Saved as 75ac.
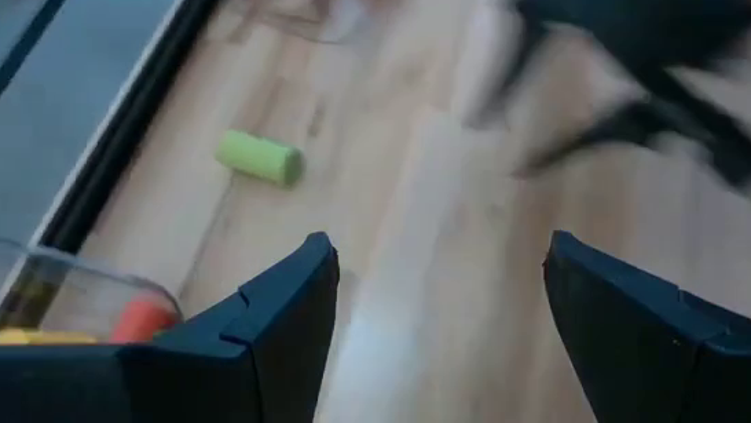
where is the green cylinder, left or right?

left

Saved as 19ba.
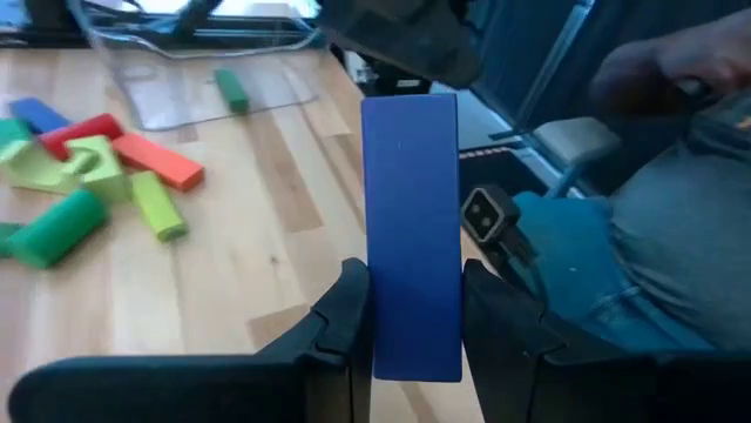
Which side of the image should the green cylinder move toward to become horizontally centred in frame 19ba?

right

